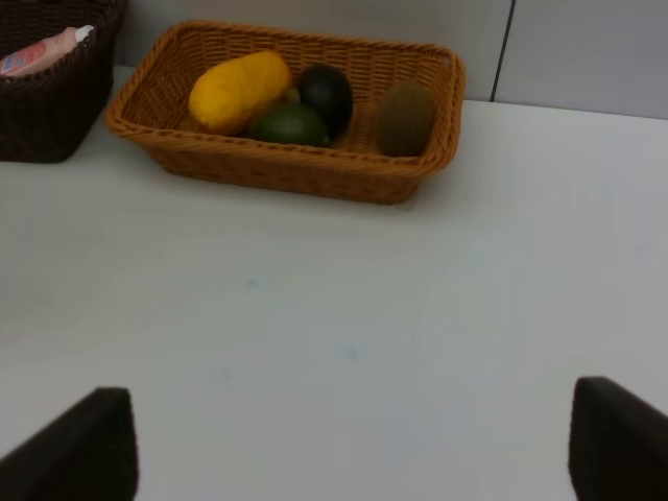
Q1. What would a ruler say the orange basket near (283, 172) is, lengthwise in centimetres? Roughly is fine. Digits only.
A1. 30

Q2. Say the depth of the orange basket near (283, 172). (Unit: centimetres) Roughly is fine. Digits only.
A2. 53

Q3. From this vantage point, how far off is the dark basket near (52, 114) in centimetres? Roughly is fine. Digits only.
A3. 55

